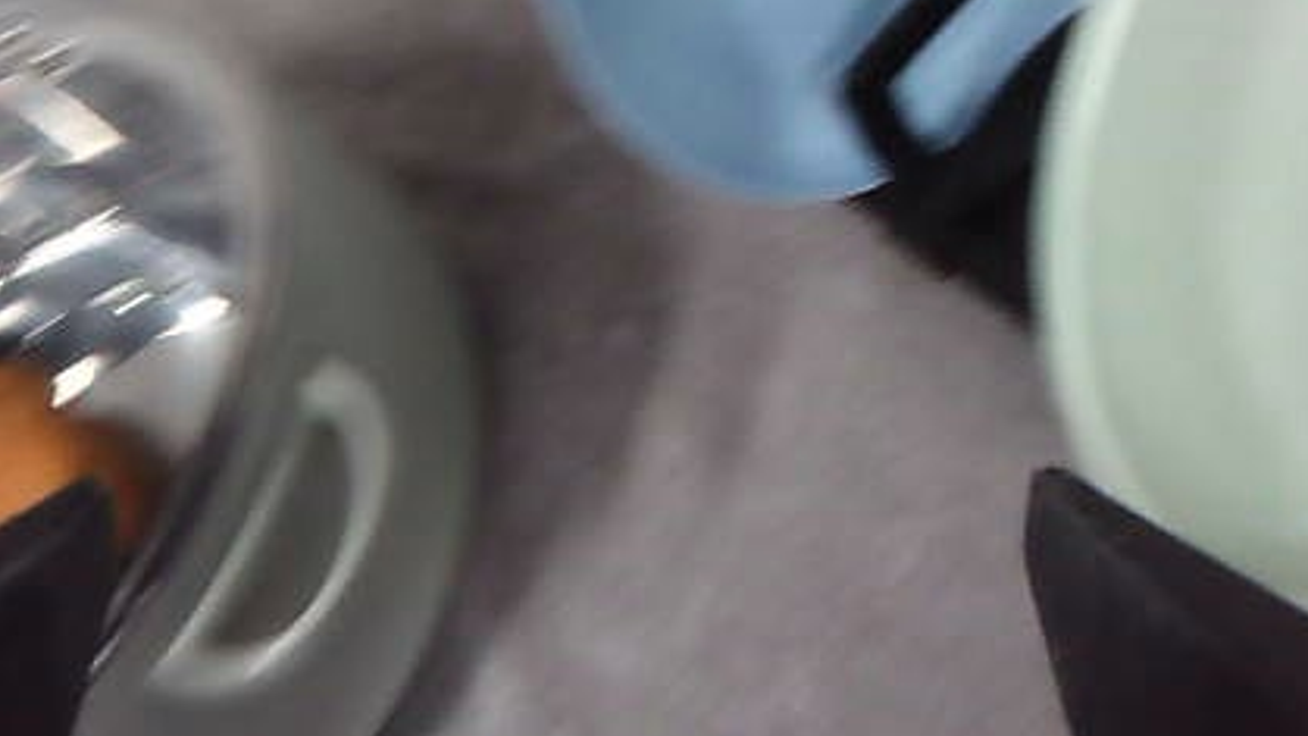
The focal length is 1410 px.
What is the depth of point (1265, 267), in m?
0.304
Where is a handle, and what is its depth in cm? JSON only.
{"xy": [339, 405], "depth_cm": 33.0}
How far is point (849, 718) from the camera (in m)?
0.368
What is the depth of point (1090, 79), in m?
0.249
